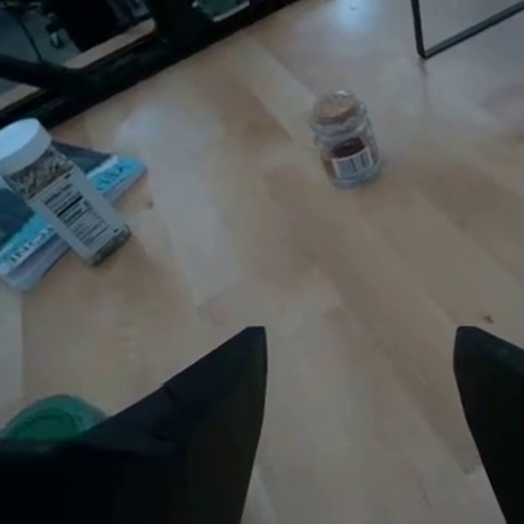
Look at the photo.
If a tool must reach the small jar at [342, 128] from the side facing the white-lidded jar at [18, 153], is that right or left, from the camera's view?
left
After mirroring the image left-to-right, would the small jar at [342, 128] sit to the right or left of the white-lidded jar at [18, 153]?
left
